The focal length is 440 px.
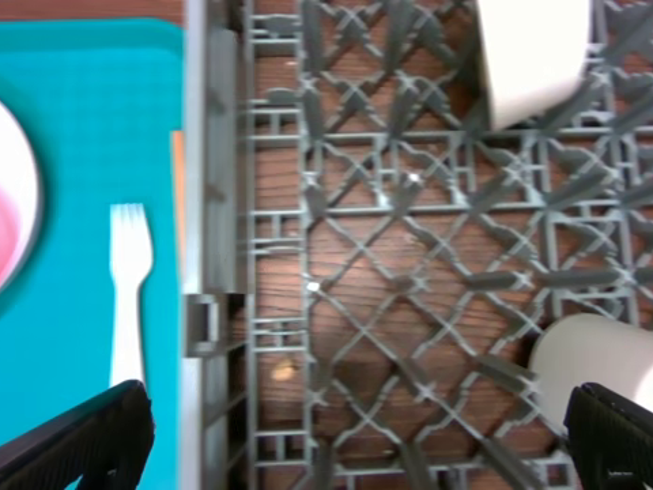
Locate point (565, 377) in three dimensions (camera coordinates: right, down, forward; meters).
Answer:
(0.127, 0.071, 0.226)

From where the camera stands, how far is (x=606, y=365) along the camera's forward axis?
0.654ft

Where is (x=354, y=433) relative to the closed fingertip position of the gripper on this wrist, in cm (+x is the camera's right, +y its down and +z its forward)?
(1.1, 8.9, 19.2)

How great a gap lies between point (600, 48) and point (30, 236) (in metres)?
0.415

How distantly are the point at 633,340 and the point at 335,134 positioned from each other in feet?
0.697

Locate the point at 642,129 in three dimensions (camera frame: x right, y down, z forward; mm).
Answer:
(222, -81, 290)

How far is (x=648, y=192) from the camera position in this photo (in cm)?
26.0

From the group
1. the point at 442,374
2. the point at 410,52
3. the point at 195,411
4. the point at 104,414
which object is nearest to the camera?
the point at 104,414

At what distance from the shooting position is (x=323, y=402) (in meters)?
0.283

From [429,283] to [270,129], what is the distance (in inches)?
6.10

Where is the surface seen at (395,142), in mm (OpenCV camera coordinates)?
(48, -71, 300)

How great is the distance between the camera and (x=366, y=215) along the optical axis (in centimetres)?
30.3

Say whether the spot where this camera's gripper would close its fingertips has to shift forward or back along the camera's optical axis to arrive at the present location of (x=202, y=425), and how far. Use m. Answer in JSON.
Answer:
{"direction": "forward", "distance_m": 0.112}

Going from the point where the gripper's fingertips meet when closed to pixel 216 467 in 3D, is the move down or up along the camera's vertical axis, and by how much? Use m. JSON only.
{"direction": "down", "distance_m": 0.076}

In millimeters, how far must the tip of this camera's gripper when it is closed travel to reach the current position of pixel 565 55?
190

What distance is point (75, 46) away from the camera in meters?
0.331

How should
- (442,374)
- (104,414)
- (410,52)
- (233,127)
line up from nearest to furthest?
(104,414), (233,127), (442,374), (410,52)

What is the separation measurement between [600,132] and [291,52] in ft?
0.748

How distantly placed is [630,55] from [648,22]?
0.223 feet

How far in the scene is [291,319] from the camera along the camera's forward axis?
294 mm

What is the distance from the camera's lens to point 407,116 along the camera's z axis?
259mm

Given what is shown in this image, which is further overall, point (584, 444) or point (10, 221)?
point (10, 221)

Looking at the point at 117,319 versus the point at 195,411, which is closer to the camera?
the point at 195,411

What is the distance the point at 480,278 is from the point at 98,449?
0.238 m

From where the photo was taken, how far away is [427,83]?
0.953 ft

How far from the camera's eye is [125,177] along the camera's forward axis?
320 millimetres

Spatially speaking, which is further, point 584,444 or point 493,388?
point 493,388
